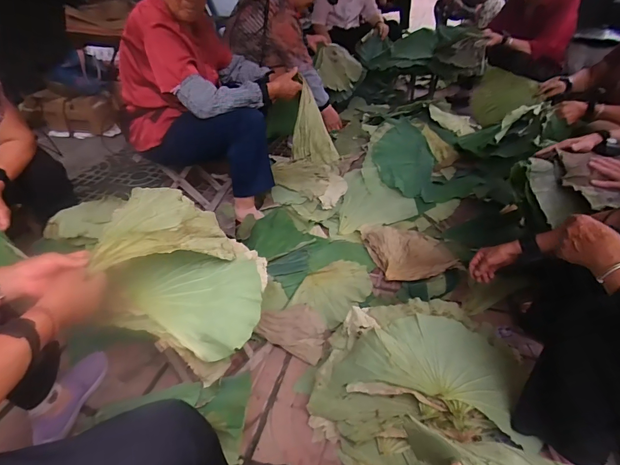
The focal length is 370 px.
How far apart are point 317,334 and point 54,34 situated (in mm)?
2320

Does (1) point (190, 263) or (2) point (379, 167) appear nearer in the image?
(1) point (190, 263)

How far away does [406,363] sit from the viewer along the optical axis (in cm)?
78.4

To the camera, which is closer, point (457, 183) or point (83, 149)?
point (457, 183)

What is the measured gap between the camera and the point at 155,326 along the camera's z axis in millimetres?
700

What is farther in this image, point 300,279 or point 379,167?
point 379,167

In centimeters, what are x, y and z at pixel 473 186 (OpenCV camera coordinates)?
(59.9, -16.8, 136.5)

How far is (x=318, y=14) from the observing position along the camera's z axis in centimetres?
238.9

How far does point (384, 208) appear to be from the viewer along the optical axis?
1455mm

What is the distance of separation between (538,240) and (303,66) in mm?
1278

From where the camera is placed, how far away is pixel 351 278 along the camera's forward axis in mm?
1243

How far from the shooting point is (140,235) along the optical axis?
0.722m

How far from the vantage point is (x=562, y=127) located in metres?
1.157

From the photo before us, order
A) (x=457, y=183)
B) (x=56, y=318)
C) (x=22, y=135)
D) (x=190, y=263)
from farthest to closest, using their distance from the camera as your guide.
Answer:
(x=457, y=183)
(x=22, y=135)
(x=190, y=263)
(x=56, y=318)

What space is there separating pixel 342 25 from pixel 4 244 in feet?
7.203

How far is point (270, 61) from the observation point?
168.4cm

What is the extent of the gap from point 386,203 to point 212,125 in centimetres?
70.7

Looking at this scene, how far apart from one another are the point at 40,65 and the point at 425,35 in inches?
86.36

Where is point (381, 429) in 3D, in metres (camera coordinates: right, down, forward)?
(0.152, 0.419, 0.789)

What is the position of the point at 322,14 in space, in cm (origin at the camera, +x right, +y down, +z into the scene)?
(8.2, -139.4, 237.5)

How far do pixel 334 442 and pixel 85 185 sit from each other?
65.88 inches

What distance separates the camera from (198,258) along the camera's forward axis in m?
0.804

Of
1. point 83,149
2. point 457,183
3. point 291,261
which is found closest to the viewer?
point 291,261
